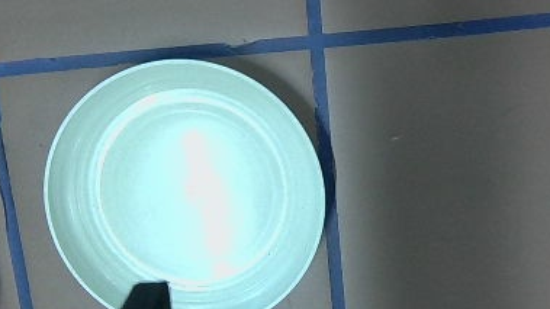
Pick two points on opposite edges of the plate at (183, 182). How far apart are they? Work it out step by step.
Actual size ~ 19.4 cm
Opposite edges: (51, 150), (319, 238)
Size in the image = sqrt((319 - 51)**2 + (238 - 150)**2) = 282 px
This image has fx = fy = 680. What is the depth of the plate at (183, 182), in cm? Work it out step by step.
Distance = focal length * actual size / size in the image = 680 * 19.4 / 282 = 46.8 cm
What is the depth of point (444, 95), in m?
0.472
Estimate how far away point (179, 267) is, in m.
0.497
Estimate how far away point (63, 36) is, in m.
0.473
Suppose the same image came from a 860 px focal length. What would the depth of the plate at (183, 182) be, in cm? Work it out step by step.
Distance = focal length * actual size / size in the image = 860 * 19.4 / 282 = 59.2 cm
